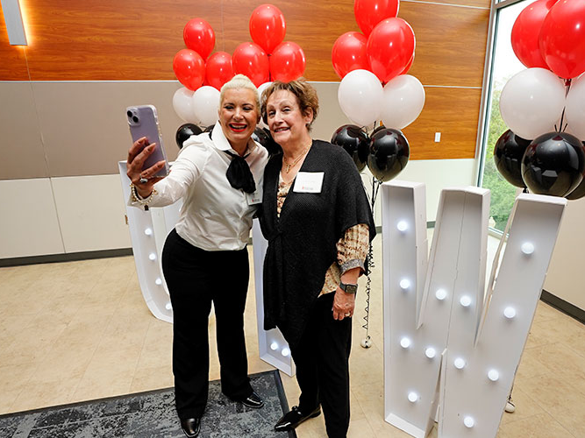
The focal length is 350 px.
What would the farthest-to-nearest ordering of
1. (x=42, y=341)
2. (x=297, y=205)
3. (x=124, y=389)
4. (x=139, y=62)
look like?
1. (x=139, y=62)
2. (x=42, y=341)
3. (x=124, y=389)
4. (x=297, y=205)

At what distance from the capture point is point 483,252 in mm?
1326

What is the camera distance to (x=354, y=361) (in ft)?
7.23

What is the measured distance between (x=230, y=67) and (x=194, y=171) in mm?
1754

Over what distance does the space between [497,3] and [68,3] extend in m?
4.61

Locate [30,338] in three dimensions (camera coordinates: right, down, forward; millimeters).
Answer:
(-1880, 860, 2559)

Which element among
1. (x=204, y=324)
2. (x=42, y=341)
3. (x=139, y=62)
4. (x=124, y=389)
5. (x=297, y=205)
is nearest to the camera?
(x=297, y=205)

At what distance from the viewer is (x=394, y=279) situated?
5.13 feet

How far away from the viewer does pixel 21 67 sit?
3413 mm

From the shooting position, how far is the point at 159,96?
3704mm

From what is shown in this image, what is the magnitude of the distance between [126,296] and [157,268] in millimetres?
650

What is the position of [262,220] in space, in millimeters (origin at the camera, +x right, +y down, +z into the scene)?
(-117, 5, 1383)

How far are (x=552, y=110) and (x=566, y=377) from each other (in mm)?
1593

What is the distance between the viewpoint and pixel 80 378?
213 cm

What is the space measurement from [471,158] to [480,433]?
12.7 feet

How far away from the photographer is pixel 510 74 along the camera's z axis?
405cm

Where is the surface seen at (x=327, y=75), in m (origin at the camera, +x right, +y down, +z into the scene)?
(0.41, -1.64, 3.97)

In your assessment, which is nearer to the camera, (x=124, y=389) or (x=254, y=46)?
(x=124, y=389)

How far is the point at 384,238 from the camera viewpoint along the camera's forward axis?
153 centimetres

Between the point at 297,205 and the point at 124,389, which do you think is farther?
the point at 124,389

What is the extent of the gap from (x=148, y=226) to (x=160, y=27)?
219 centimetres

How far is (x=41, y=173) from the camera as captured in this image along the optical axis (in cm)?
369

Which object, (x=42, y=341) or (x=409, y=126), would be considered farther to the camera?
(x=409, y=126)
